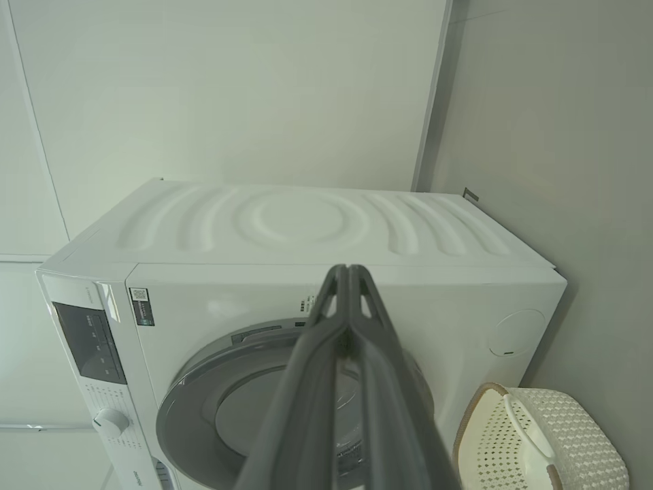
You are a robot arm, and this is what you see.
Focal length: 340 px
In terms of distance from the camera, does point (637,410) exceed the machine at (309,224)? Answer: no
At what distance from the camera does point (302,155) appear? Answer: 40.7 in
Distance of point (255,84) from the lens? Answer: 37.0 in
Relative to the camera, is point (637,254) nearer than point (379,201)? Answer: yes
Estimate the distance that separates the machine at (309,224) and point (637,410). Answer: 23.5 in
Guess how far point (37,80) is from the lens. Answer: 34.1 in
